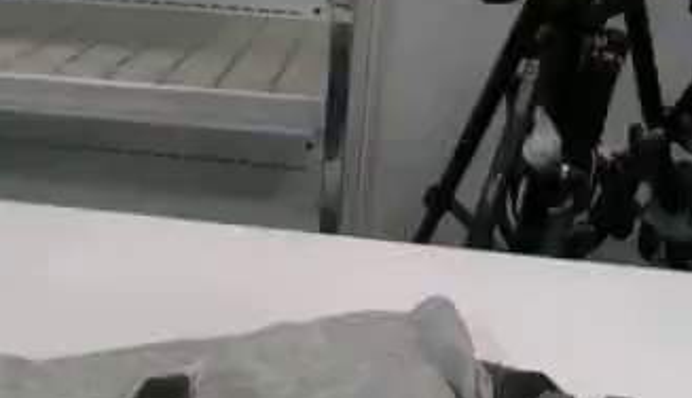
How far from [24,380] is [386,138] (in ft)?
3.188

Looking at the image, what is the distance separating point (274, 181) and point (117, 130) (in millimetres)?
260

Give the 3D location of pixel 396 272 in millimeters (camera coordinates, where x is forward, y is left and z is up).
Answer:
(293, -21, -31)

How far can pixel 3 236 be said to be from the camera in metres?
0.295

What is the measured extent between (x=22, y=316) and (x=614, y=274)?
0.240m

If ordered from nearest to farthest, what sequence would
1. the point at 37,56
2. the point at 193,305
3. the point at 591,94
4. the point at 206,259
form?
the point at 193,305, the point at 206,259, the point at 591,94, the point at 37,56

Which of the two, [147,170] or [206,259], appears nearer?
[206,259]

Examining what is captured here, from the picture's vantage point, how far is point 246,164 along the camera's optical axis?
1094mm

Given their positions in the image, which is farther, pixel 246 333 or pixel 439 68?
pixel 439 68

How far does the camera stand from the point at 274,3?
39.93 inches

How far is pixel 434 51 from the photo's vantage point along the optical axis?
43.65 inches

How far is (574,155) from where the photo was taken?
71.1 cm

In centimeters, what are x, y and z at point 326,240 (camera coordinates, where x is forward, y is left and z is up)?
(31.1, 0.9, -1.9)

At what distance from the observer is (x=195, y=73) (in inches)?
30.50

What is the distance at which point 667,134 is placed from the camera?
80.4cm

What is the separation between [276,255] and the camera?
0.297 metres

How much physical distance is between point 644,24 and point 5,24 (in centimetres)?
78.3

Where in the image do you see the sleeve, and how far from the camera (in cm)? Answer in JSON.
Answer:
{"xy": [259, 386], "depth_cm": 22.3}
